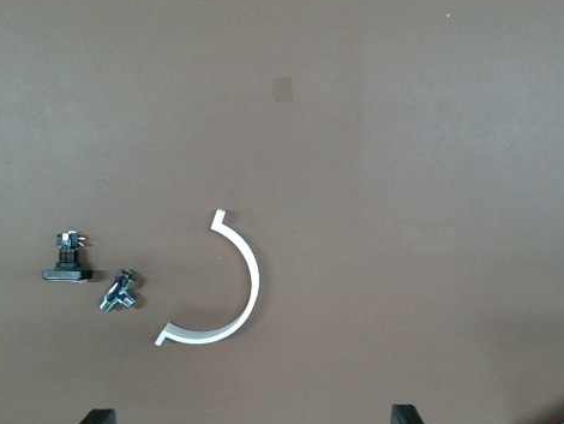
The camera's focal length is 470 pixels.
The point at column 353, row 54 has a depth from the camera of 57.3 centimetres.
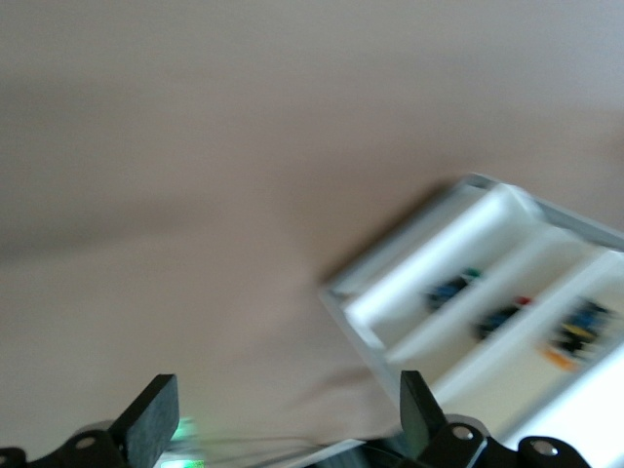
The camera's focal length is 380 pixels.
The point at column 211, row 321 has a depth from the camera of 50.6 centimetres.
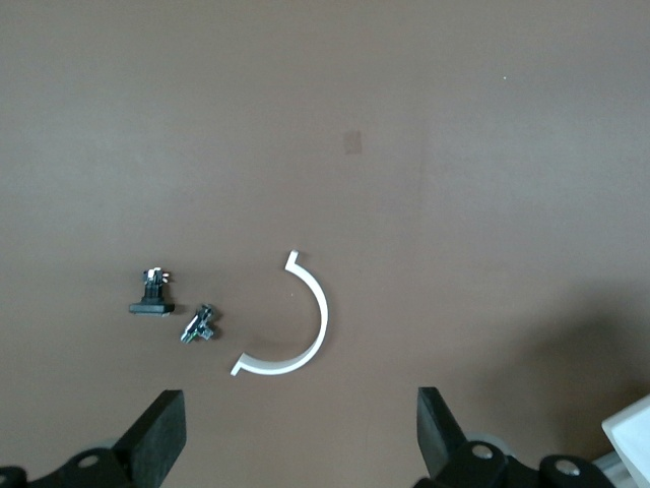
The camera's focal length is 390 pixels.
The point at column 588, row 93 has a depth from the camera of 50.9 centimetres.
